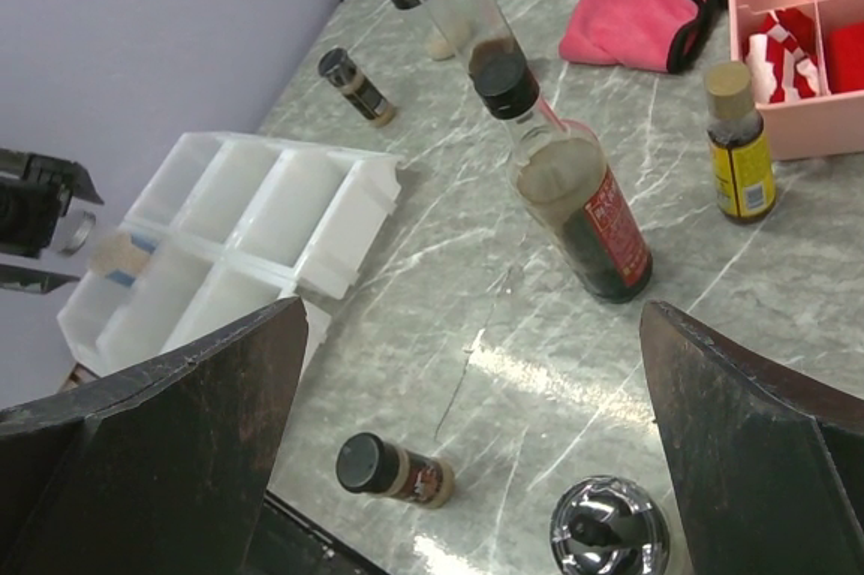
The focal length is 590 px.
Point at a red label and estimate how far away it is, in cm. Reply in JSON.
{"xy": [607, 210], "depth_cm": 39.0}
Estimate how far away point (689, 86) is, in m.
0.571
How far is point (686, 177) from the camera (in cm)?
52.4
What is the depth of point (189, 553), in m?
0.094
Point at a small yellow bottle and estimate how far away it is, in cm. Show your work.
Location: (737, 128)
Opposite edges: (711, 147), (765, 139)
Size in the image = sqrt((765 - 711)^2 + (147 - 139)^2) = 55 px
Real size: about 3.6 cm
Depth = focal length * real size / size in the image = 590 * 3.6 / 55 = 38.6 cm
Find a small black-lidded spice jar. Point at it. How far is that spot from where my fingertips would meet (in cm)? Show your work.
Where the fingertips would meet: pixel (469, 315), depth: about 14.9 cm
Small black-lidded spice jar: pixel (378, 467), depth: about 40.0 cm
Ahead = object depth - fingertip depth = 40.0 - 14.9 = 25.1 cm
Right of the fingertips: about -7.2 cm
Down from the fingertips: about 13.6 cm
Total distance = sqrt(ahead^2 + right^2 + down^2) = sqrt(25.1^2 + (-7.2)^2 + 13.6^2) = 29.4 cm
